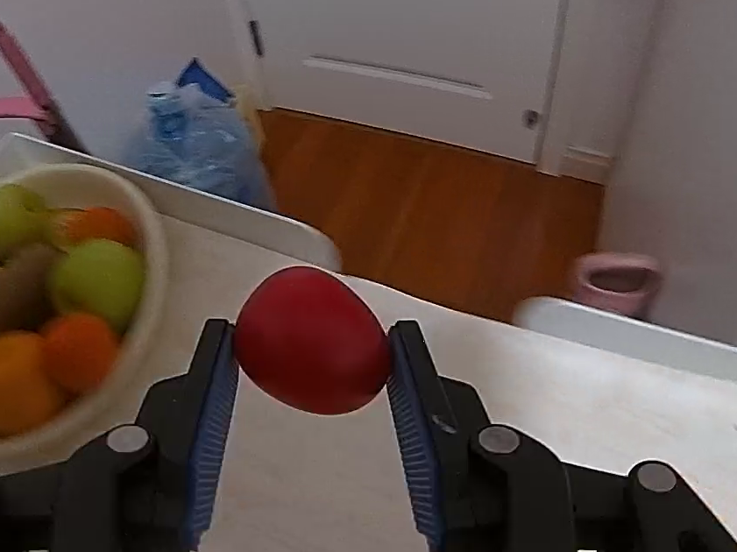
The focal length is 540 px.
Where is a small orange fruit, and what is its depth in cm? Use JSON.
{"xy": [10, 397], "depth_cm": 21.6}
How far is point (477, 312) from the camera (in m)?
1.051
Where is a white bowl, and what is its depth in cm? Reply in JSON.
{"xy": [69, 187], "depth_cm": 33.5}
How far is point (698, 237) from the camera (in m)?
0.449
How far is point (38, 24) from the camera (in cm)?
82.8
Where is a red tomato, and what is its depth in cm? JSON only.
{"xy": [308, 341], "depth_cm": 11.0}
